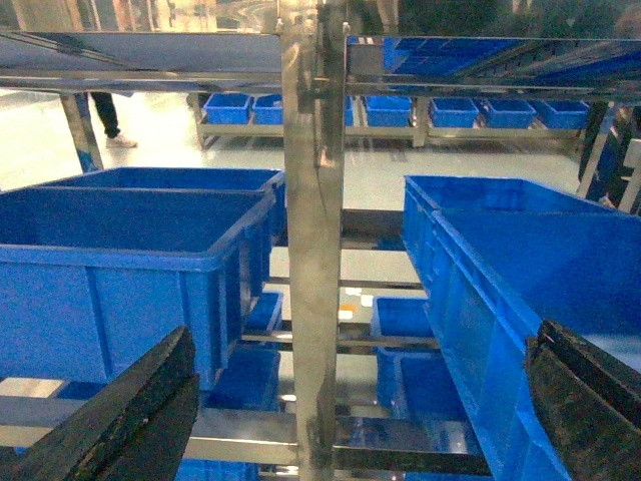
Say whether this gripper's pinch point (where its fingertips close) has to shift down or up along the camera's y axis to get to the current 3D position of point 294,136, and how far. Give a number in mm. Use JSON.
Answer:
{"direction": "up", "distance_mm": 96}

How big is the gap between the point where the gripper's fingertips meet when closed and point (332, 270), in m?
0.20

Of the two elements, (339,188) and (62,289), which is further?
(62,289)

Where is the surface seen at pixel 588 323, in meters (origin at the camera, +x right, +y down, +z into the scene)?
(0.406, 0.115, 0.632)

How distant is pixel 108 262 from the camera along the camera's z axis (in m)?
0.41

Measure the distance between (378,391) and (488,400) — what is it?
73.9 centimetres

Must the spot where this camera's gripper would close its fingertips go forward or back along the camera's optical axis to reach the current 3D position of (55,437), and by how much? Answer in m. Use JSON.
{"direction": "back", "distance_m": 0.031}

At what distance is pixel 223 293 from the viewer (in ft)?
1.52

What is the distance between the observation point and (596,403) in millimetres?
76

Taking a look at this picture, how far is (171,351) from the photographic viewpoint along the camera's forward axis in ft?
0.29

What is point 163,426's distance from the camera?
8.7 centimetres

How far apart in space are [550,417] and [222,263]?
14.80 inches

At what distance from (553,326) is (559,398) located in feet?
0.05

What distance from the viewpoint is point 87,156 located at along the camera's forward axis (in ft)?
3.47

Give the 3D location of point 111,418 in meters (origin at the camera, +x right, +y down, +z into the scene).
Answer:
(-0.039, 0.030, 0.072)

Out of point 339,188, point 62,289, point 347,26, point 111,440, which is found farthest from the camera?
point 62,289

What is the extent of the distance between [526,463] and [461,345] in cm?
18.5

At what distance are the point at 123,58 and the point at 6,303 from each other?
0.30 m

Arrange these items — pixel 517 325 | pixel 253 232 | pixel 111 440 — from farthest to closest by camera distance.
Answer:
pixel 253 232
pixel 517 325
pixel 111 440

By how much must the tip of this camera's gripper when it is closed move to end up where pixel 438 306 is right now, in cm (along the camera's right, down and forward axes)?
(15.1, 6.0, 49.8)

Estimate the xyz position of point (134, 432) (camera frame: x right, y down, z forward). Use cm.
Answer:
(-3.8, 3.5, 7.8)

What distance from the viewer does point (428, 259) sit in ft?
2.32

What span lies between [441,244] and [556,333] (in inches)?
19.94

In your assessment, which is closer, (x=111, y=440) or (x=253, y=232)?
(x=111, y=440)

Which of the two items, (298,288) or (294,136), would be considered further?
(298,288)

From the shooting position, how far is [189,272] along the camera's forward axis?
1.366 feet

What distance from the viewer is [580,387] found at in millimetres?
80
